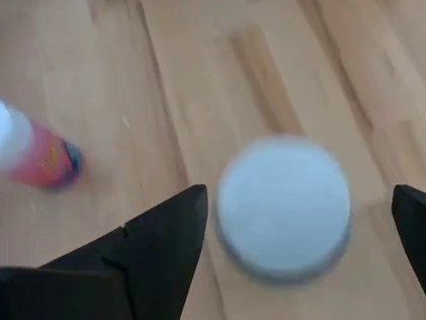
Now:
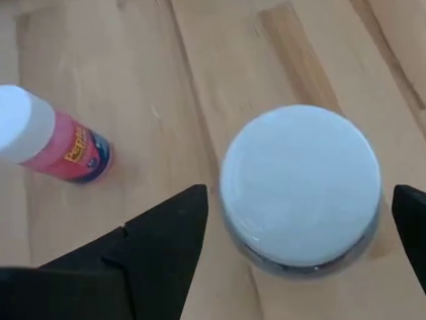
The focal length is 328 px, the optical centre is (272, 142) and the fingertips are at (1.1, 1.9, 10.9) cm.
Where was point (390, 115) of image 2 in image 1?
[343, 134]
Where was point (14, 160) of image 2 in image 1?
out of view
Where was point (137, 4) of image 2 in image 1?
[109, 14]
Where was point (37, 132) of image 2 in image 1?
[14, 142]
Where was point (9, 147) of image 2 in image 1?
out of view
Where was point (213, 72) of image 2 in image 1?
[183, 86]
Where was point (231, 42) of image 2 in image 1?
[201, 59]
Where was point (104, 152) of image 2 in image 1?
[76, 160]
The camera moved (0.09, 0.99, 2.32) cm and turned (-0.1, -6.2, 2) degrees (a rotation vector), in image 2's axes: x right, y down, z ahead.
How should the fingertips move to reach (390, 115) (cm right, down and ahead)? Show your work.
In image 1: (343, 134)
Lens distortion: small
With the camera's turn undone = (343, 134) rotated by (0.1, 6.2, -2) degrees = (381, 130)
Parallax in y = 130 − 115 = 15 px
Pixels from centre = 130 − 142 = -12 px
Depth = (focal length × move down − pixels from centre × move ahead) / parallax = (328 × 0.99 − (-12) × 2.32) / 15 = (324.72 − (-27.84)) / 15 = 352.56 / 15 = 23.5 cm
Right of the camera = (x − centre x) × depth / focal length = (390 − 272) × 23.5 / 328 = 8.5 cm
Down from the camera = (y − centre y) × depth / focal length = (115 − 142) × 23.5 / 328 = -1.9 cm
From the fingertips = (right, down, depth) − fingertips = (8.5, -1.9, 23.5) − (1.1, 1.9, 10.9) = (7.4, -3.8, 12.6) cm
Between the fingers? no
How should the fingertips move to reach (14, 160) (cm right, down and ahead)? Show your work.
In image 1: out of view, so can't triangulate
Depth ≈ 17.3 cm
Right of the camera = (x − centre x) × depth / focal length = (14 − 272) × 17.3 / 328 = -13.6 cm
Down from the camera = (y − centre y) × depth / focal length = (160 − 142) × 17.3 / 328 = 0.9 cm
From the fingertips = (right, down, depth) − fingertips = (-13.6, 0.9, 17.3) − (1.1, 1.9, 10.9) = (-14.7, -1.0, 6.4) cm
Between the fingers? no
